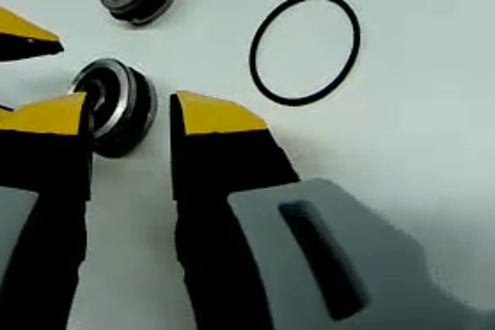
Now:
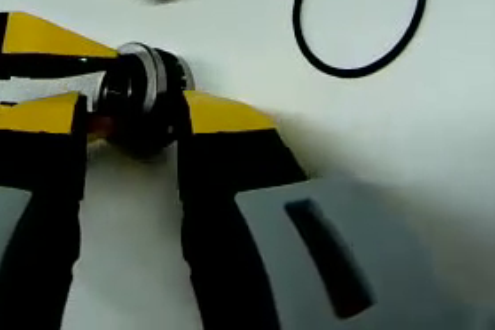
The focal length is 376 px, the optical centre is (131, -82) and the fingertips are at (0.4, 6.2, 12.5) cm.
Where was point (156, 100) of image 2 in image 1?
[124, 111]
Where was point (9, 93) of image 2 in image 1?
out of view
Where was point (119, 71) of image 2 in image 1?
[93, 81]
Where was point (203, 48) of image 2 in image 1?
[167, 72]
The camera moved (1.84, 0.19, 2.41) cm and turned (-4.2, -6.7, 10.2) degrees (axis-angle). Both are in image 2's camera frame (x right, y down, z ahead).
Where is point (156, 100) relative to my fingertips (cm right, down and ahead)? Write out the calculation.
In image 1: (124, 111)
Lens distortion: large, but it has little effect on this depth
Without the rotation = (124, 111) rotated by (4.2, 6.7, -10.2) degrees = (199, 74)
Parallax in x = 199 - 156 = 43 px
Pixels from centre = 199 - 131 = 68 px
Depth = (focal length × move right - pixels from centre × move ahead) / parallax = (376 × 1.84 - 68 × 2.41) / 43 = (691.84 - 163.88) / 43 = 527.96 / 43 = 12.3 cm
Right of the camera ≈ 0.9 cm
Down from the camera ≈ 6.5 cm
Offset = (right, down, depth) - fingertips = (0.9, 6.5, 12.3) - (0.4, 6.2, 12.5) = (0.5, 0.3, -0.2) cm
Would the fingertips close on that exact spot? yes
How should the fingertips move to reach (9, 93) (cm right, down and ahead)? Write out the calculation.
In image 1: out of view, so can't triangulate
Depth by eye ≈ 27.3 cm
Right of the camera ≈ -9.9 cm
Down from the camera ≈ 14.3 cm
Offset = (right, down, depth) - fingertips = (-9.9, 14.3, 27.3) - (0.4, 6.2, 12.5) = (-10.3, 8.1, 14.8) cm
Would the fingertips close on that exact spot? no
